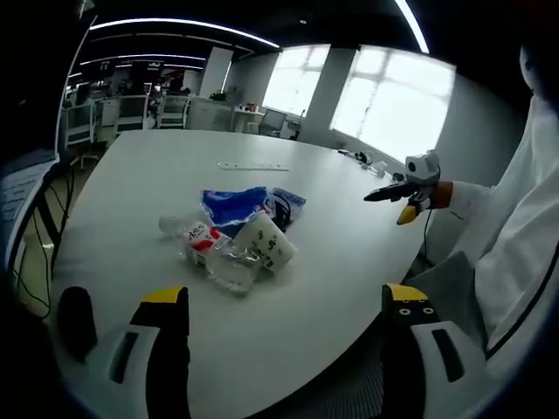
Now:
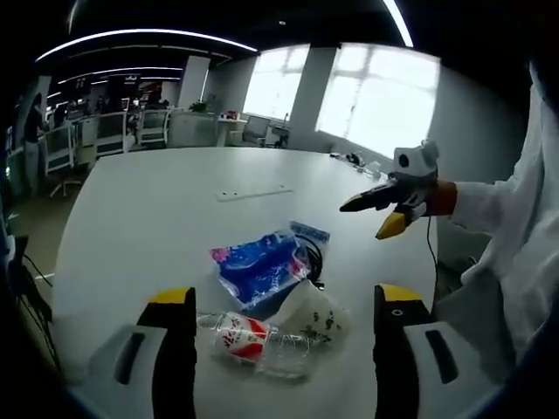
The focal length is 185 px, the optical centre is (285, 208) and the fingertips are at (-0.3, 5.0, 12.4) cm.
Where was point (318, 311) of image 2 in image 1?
[263, 231]
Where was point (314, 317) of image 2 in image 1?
[259, 235]
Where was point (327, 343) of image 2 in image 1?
[270, 268]
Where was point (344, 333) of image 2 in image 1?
[286, 260]
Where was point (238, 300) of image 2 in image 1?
[211, 220]
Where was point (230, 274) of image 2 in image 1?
[209, 202]
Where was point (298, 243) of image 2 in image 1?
[268, 195]
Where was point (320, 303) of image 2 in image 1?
[267, 226]
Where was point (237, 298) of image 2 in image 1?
[210, 218]
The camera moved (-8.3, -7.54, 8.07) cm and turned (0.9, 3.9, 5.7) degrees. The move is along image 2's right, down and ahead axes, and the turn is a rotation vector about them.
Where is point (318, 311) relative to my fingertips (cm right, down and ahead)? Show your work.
In image 1: (263, 231)
Lens distortion: too large to triangulate
Estimated depth ≈ 18.4 cm
Right of the camera ≈ 3.8 cm
Down from the camera ≈ 11.7 cm
Offset = (right, down, depth) - fingertips = (3.8, 11.7, 18.4) - (-0.3, 5.0, 12.4) = (4.1, 6.7, 6.0) cm
Between the fingers? no
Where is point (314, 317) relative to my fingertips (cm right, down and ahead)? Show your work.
In image 1: (259, 235)
Lens distortion: too large to triangulate
Estimated depth ≈ 18.0 cm
Right of the camera ≈ 3.4 cm
Down from the camera ≈ 12.3 cm
Offset = (right, down, depth) - fingertips = (3.4, 12.3, 18.0) - (-0.3, 5.0, 12.4) = (3.7, 7.3, 5.6) cm
Between the fingers? no
